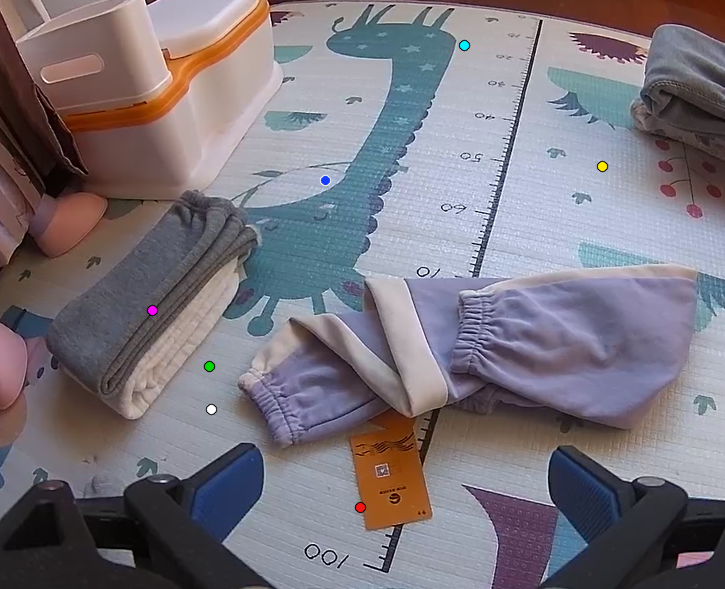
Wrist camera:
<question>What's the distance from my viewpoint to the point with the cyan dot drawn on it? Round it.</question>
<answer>32 in</answer>
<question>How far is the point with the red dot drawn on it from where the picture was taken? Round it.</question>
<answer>16 in</answer>
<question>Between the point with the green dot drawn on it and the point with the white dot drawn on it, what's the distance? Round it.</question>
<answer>2 in</answer>
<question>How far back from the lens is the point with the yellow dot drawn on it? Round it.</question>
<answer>24 in</answer>
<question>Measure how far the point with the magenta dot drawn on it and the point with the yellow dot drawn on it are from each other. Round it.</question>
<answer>22 in</answer>
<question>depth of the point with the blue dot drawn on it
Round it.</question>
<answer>25 in</answer>
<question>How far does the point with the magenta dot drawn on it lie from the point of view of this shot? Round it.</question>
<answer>18 in</answer>
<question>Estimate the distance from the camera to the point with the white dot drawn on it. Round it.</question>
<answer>19 in</answer>
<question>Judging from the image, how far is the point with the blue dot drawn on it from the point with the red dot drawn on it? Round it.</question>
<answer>16 in</answer>
